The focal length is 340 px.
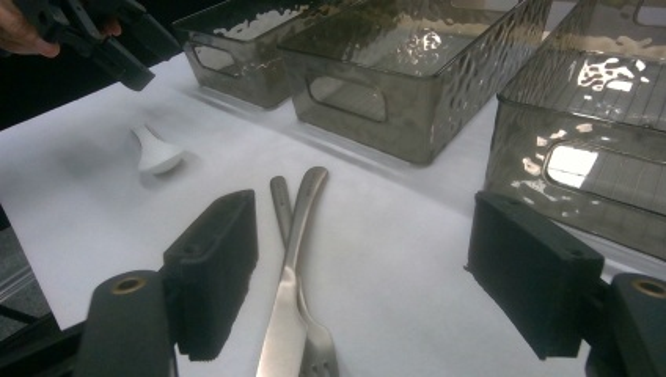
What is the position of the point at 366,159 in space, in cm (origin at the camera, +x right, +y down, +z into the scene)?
(2.9, -2.5, 28.9)

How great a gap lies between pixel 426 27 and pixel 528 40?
0.151 m

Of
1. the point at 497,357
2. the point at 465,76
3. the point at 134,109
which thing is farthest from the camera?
the point at 134,109

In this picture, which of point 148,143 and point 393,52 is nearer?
point 148,143

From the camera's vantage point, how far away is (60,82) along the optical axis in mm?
550

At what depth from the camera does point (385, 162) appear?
282mm

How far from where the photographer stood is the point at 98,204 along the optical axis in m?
0.298

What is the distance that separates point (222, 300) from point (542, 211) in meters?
0.209

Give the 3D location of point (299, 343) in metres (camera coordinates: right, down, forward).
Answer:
(-0.017, 0.077, 0.169)

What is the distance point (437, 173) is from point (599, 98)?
175 mm

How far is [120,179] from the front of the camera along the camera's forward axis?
0.321m

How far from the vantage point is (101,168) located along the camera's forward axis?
13.32 inches

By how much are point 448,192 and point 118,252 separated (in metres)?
0.248

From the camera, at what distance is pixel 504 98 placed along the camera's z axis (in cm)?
18.8

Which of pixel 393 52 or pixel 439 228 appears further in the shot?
pixel 393 52

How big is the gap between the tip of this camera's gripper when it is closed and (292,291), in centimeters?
10.0

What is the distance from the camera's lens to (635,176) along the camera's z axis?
17.0cm

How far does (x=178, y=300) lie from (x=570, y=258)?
0.253 ft

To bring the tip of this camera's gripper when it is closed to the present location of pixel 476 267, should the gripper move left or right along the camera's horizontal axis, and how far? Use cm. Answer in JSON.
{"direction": "right", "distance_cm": 3.2}

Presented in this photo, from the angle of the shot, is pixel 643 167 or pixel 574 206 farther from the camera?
pixel 574 206

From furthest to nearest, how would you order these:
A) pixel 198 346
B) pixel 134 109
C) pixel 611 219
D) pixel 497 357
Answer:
pixel 134 109 > pixel 611 219 > pixel 497 357 > pixel 198 346

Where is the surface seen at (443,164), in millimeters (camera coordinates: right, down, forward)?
(88, -19, 271)

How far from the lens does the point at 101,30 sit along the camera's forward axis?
305 mm

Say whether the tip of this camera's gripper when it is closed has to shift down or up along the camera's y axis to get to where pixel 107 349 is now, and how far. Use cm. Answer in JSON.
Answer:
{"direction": "down", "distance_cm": 1.7}

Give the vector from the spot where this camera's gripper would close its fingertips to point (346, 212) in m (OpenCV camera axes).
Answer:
(0.001, 0.011, 0.136)

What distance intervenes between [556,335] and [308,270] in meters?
0.162

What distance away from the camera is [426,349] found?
0.568ft
